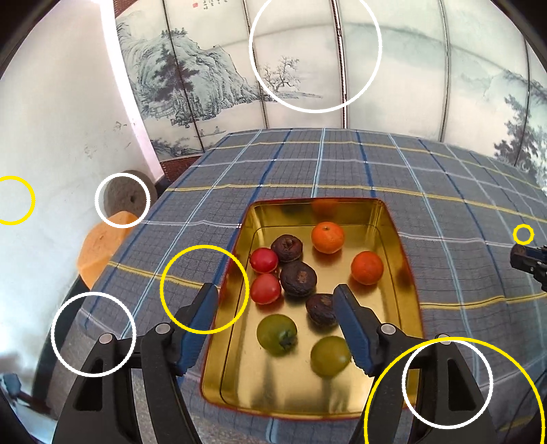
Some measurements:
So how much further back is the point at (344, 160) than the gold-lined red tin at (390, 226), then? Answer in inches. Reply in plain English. The front-to-back separation from the gold-lined red tin at (390, 226) back to the point at (344, 160) is 8.1 inches.
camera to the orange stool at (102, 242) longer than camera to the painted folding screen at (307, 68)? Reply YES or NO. NO
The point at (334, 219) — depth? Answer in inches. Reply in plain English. The point at (334, 219) appears at a camera distance of 10.9 inches.
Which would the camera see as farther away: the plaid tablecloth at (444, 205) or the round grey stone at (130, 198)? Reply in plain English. Comparing the round grey stone at (130, 198) and the plaid tablecloth at (444, 205), the more distant object is the round grey stone.
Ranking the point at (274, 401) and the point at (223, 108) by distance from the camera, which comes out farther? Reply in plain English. Of the point at (274, 401) and the point at (223, 108), the one farther from the camera is the point at (223, 108).
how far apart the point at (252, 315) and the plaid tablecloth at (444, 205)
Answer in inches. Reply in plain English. A straight line from the point at (252, 315) to the plaid tablecloth at (444, 205) would be 14.3 inches long.
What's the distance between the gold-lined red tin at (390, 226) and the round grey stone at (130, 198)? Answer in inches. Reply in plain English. Going straight from the gold-lined red tin at (390, 226) to the round grey stone at (130, 198) covers 63.6 inches.
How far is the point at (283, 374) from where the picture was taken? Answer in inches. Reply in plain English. From where the picture was taken, the point at (283, 374) is about 6.4 inches away.
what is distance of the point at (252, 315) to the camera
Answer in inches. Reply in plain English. The depth at the point at (252, 315) is 8.4 inches.
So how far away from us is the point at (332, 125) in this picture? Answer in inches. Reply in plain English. The depth of the point at (332, 125) is 34.9 inches.
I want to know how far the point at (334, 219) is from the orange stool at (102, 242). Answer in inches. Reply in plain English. The Euclidean distance from the point at (334, 219) to the orange stool at (102, 242) measures 32.7 inches.
